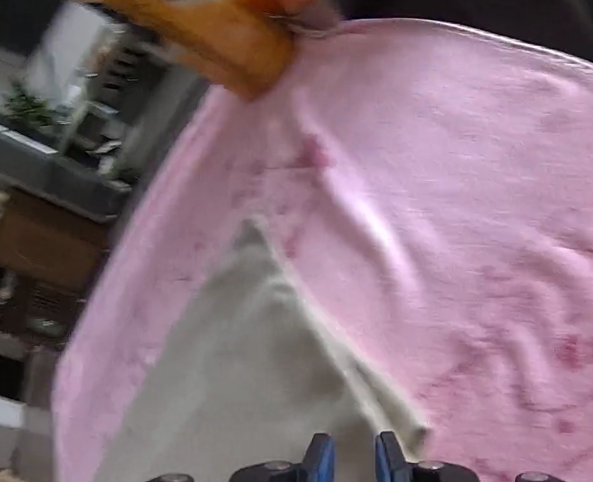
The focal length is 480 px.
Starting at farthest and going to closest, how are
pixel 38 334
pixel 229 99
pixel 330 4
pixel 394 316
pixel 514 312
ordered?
pixel 38 334, pixel 229 99, pixel 330 4, pixel 394 316, pixel 514 312

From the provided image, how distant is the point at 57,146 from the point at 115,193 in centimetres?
41.3

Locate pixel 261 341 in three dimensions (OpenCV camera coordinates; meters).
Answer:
(-0.023, 0.062, 0.296)

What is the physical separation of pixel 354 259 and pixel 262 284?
0.082m

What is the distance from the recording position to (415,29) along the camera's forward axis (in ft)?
1.054

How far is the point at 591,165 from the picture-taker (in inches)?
6.83

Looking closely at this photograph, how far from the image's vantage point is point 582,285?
15.6cm

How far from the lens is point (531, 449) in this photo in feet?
0.469

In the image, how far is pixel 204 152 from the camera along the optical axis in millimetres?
542

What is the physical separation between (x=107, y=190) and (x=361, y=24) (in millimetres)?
2236

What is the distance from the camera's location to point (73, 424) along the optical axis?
0.587 metres

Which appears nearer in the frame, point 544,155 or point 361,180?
point 544,155

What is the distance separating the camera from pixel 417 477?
90mm

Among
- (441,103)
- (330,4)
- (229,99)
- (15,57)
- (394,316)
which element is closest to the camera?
(394,316)

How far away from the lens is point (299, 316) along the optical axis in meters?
0.276

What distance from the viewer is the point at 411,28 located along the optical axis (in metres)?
0.325

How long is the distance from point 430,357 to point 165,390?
10.36 inches

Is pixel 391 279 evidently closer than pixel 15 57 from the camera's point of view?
Yes

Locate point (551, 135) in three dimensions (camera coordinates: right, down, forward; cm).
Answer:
(11.5, -5.4, 19.6)

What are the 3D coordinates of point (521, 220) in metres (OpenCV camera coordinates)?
(0.096, -0.012, 0.190)

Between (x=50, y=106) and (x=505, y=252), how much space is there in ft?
8.228

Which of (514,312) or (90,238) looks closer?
(514,312)

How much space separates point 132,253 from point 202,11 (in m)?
0.331
